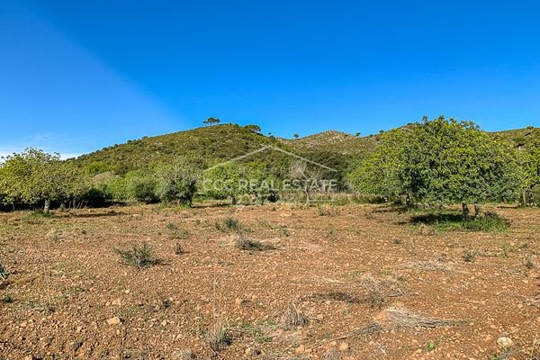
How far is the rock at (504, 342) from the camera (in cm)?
466.4
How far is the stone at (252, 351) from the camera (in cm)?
479.3
